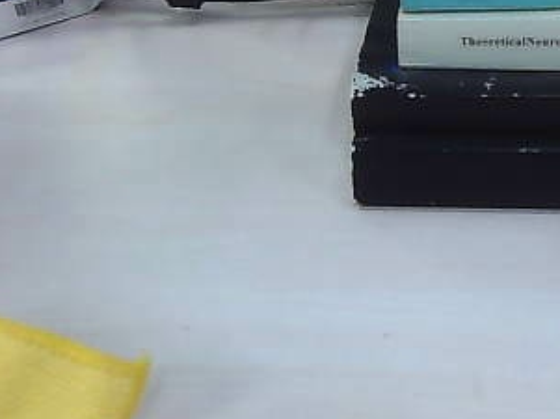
I want to know how far the spot at [134, 373] is from the camera. (Unit: cm) Answer: 25.9 cm
I want to know how far the spot at [58, 138] is from the camera. (Unit: cm) Answer: 45.7 cm
I want to know how far the spot at [4, 8] is from the camera. (Unit: cm) Answer: 57.1 cm
I want to know how far the spot at [233, 390] is from the camera. (Unit: cm) Answer: 28.4 cm
I want to know how far the spot at [488, 220] is from the camera. (Unit: cm) Answer: 35.1 cm
I want to know how far the spot at [240, 265] is from the camera. (Unit: cm) Answer: 34.4 cm
How distant is the spot at [488, 220] from the spot at [134, 373]? (Unit: cm) Answer: 16.6 cm
How far from the spot at [240, 265] is the spot at [501, 345]? (Unit: cm) Answer: 11.2 cm
